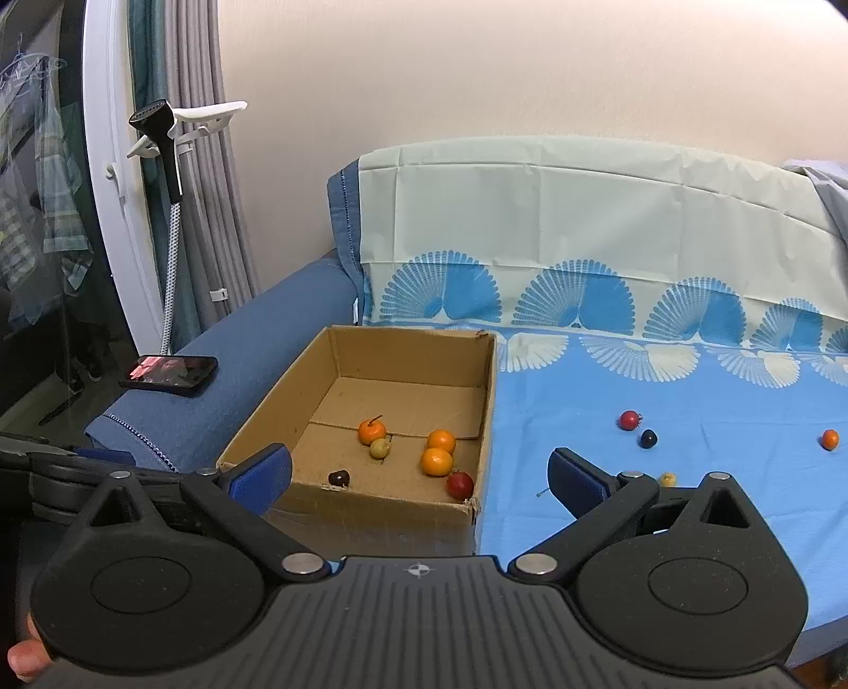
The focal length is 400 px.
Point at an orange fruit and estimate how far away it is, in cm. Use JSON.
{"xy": [437, 462], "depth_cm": 48.4}
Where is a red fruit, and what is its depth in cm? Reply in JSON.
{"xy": [460, 484], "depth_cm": 45.1}
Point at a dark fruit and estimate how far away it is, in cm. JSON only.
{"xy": [649, 439], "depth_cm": 52.1}
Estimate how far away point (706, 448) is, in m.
0.50
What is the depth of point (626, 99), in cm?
70.9
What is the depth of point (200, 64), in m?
0.80
